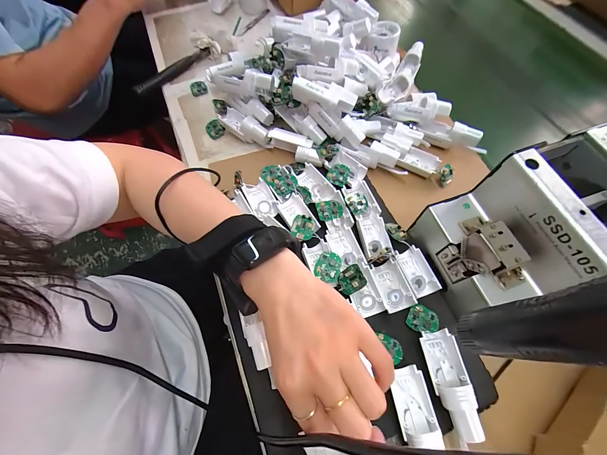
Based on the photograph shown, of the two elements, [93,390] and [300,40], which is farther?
[300,40]

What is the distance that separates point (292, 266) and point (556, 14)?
0.93 metres

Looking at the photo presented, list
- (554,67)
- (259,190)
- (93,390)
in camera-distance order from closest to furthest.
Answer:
(93,390), (259,190), (554,67)

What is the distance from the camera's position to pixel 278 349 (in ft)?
0.57

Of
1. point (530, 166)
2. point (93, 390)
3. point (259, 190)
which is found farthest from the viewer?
point (259, 190)

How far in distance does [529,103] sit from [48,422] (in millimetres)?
1166

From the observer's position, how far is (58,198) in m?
0.21

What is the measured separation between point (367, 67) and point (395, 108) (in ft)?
0.26

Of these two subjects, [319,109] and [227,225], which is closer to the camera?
[227,225]

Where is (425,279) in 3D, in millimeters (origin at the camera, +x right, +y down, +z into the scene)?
(147, 62, 314)

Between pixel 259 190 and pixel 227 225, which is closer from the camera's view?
pixel 227 225

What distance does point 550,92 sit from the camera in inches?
28.65

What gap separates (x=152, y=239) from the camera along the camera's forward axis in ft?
3.70

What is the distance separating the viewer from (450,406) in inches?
9.45

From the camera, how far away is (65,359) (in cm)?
19.5

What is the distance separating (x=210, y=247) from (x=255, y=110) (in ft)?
0.95

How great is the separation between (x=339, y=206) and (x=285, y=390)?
0.767 ft

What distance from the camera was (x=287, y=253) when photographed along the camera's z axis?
0.22 metres

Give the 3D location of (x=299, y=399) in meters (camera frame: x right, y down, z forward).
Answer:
(-0.003, 0.106, 0.161)

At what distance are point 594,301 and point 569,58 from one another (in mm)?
894

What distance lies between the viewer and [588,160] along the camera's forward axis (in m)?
0.26

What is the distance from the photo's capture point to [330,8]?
19.09 inches

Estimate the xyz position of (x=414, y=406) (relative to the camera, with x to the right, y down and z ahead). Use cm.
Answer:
(10.9, 17.6, 25.7)
